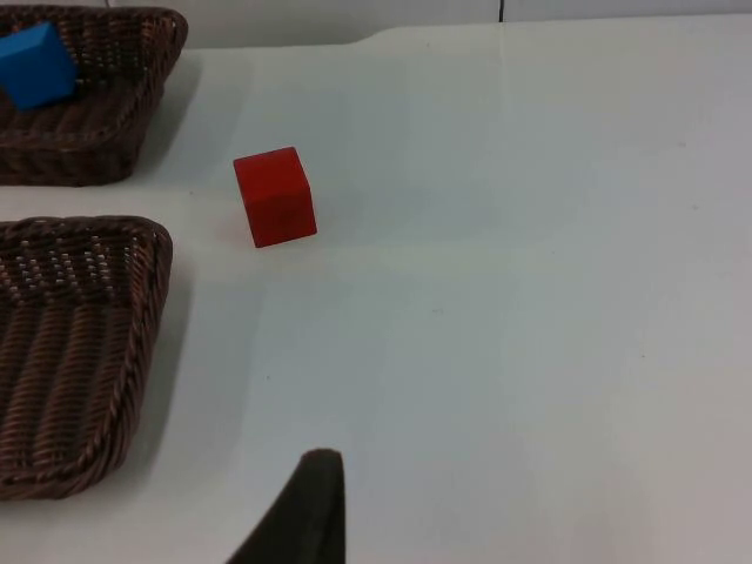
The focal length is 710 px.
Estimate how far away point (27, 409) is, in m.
0.448
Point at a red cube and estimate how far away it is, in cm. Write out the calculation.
Location: (275, 196)
Opposite edges: (265, 153), (288, 241)
Size in the image = √((288 − 265)² + (241 − 153)²) = 91 px
True size ≈ 6.7 cm
Depth = focal length × true size ÷ size in the image = 710 × 6.7 ÷ 91 = 52.3 cm
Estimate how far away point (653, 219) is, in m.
0.542
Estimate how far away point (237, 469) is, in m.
0.428
